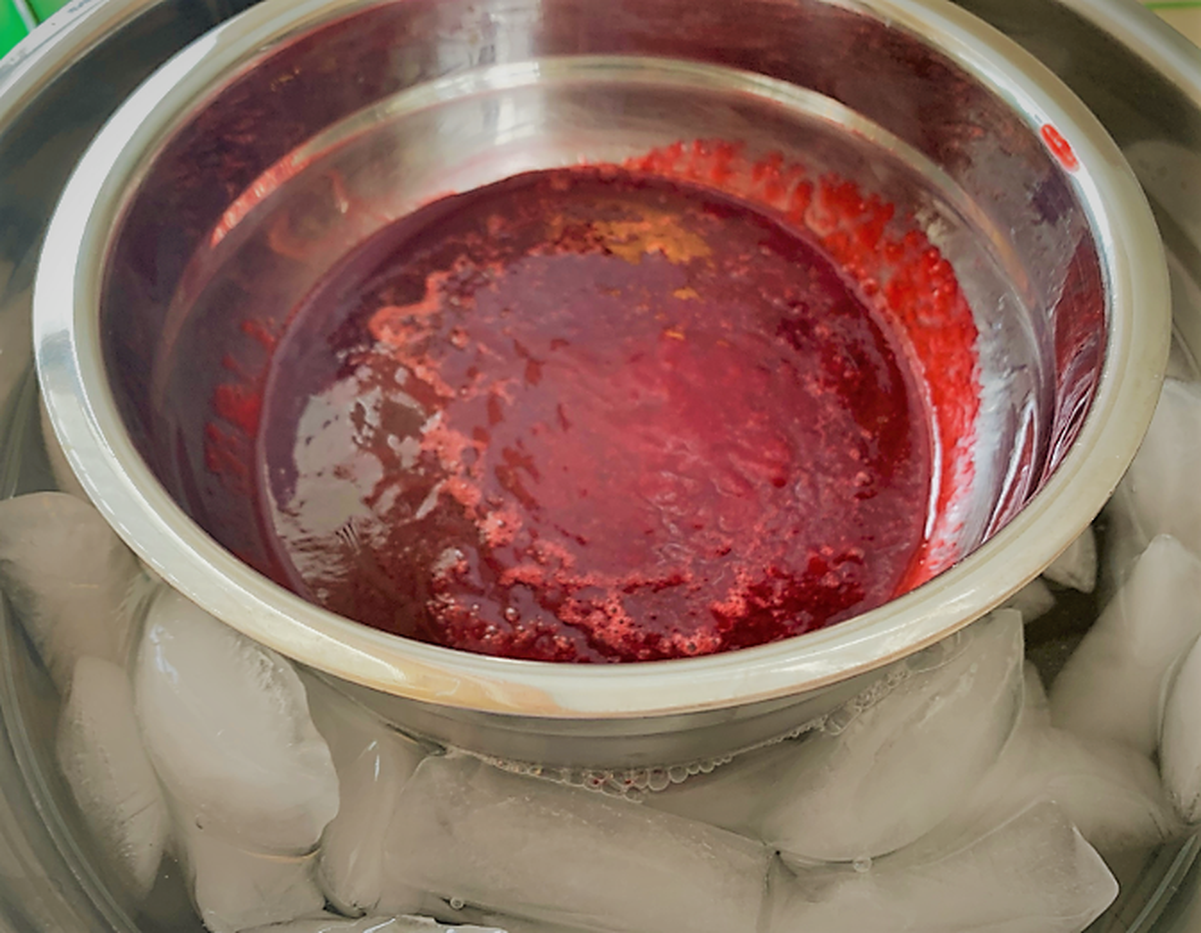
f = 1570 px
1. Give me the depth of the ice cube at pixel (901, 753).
26.7 centimeters
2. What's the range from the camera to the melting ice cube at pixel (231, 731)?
26.0 centimeters
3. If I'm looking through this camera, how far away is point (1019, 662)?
27.5 centimeters
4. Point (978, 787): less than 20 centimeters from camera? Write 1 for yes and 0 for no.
0
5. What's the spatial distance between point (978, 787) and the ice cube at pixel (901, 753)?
1.4 centimeters
